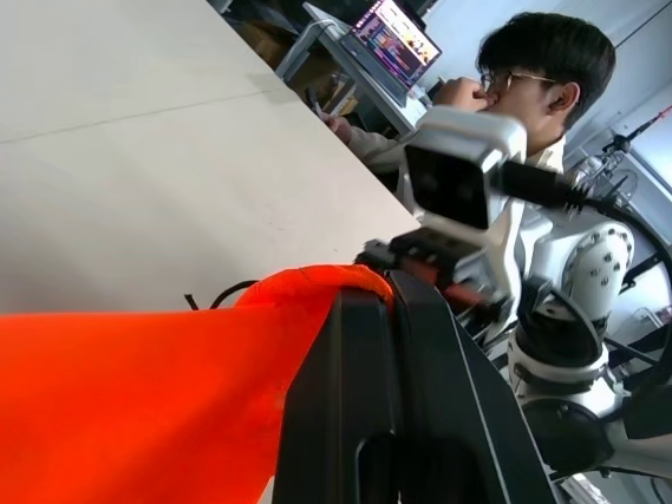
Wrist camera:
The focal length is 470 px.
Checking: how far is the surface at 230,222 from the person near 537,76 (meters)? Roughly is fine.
About 0.70 m.
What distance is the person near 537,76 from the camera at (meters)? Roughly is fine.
About 0.84 m.
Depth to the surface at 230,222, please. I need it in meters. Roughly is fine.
About 0.40 m.
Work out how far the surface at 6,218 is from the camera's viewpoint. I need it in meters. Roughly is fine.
About 0.25 m.
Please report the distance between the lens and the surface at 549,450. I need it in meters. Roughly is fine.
About 0.31 m.
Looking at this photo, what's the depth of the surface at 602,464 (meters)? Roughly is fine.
About 0.31 m.
